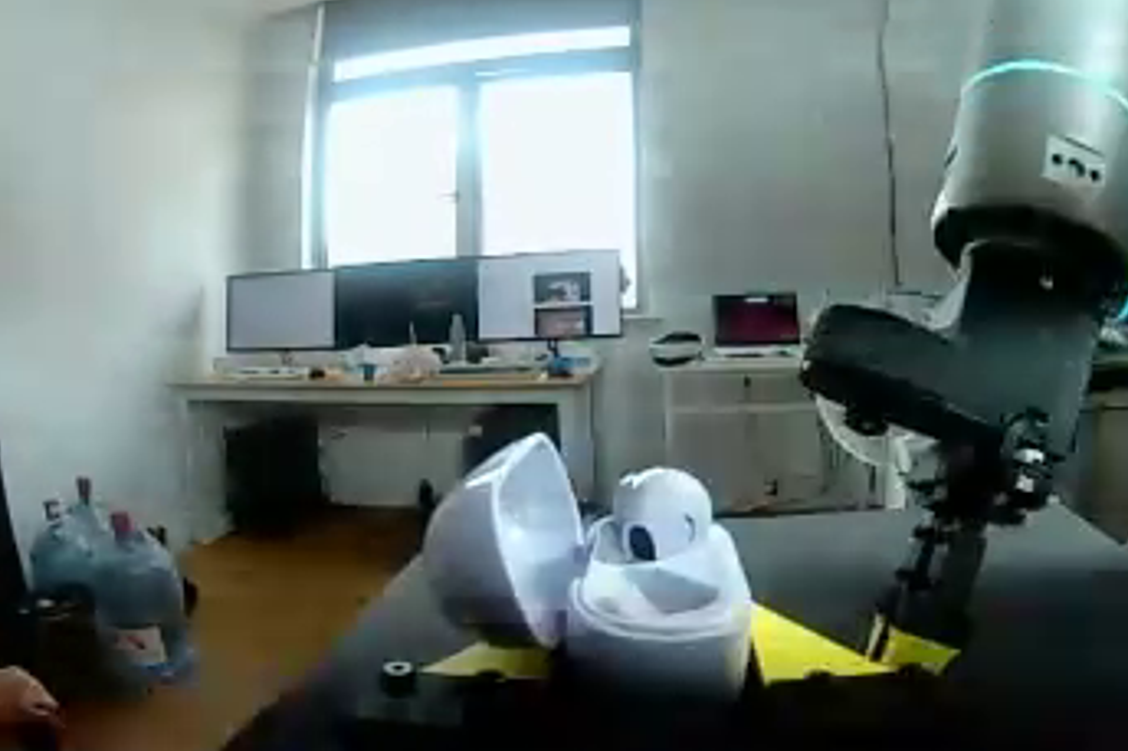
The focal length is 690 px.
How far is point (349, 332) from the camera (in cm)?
260.7
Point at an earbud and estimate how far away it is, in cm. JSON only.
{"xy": [660, 506], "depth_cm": 10.9}
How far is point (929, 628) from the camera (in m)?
0.262
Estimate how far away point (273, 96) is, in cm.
292.0
